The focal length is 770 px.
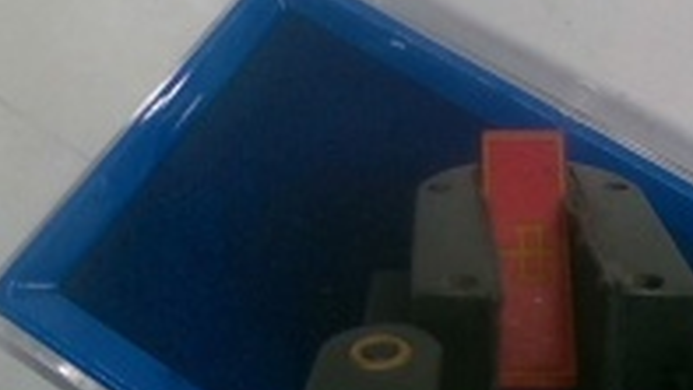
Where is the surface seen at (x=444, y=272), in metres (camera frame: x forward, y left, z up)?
(0.080, -0.011, -0.008)

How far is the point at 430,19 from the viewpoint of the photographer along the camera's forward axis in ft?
0.54

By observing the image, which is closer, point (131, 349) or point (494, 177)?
point (494, 177)

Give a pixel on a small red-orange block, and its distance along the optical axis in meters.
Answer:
(529, 279), 0.092 meters

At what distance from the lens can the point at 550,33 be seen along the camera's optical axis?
16.2cm

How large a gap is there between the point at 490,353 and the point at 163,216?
0.253 feet

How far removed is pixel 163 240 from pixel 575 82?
88mm

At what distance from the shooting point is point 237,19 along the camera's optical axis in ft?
0.49

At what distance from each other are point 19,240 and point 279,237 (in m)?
0.06

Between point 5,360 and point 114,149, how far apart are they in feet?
0.14

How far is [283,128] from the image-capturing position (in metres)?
0.14

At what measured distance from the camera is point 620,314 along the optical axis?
7.2 centimetres

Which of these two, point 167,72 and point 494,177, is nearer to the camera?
point 494,177

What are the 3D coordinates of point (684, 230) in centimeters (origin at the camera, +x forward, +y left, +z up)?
(12.9, -6.0, -0.6)

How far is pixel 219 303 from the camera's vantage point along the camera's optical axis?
0.13 meters

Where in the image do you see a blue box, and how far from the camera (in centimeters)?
(237, 191), 13.8 centimeters

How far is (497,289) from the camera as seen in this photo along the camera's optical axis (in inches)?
3.03

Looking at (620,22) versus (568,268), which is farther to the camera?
(620,22)

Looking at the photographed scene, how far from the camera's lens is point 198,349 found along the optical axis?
5.07 inches
